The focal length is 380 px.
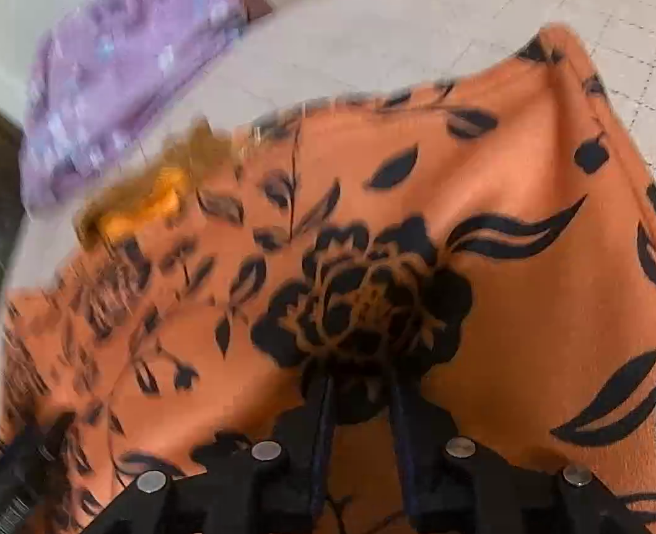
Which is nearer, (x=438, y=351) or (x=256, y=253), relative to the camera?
(x=438, y=351)

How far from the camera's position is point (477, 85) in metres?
0.141

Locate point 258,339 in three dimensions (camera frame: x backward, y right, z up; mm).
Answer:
(-133, -25, -26)

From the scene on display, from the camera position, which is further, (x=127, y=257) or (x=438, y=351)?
(x=127, y=257)

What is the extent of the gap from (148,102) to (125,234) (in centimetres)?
22.1

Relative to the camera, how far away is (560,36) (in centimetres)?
12.0

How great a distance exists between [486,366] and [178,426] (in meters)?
0.111

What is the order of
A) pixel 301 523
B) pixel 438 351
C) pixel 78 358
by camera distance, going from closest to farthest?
pixel 301 523, pixel 438 351, pixel 78 358

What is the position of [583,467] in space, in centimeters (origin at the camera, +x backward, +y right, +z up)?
(-6.1, 5.5, -4.4)

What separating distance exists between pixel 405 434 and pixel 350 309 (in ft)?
0.152

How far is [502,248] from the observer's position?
105 mm

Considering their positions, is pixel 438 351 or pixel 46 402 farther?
pixel 46 402

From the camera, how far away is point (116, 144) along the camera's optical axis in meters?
0.380

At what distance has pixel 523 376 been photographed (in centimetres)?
8.7

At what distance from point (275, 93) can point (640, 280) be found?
264mm

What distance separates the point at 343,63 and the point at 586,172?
0.200 metres

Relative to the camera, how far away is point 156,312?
174 mm

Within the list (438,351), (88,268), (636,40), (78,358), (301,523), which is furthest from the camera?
(88,268)

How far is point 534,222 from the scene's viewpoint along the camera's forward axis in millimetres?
102

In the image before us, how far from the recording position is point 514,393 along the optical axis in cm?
8.7

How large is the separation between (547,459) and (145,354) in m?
0.162

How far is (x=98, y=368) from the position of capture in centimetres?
18.0

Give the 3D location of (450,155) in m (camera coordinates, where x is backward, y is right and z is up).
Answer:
(-0.129, 0.044, 0.041)
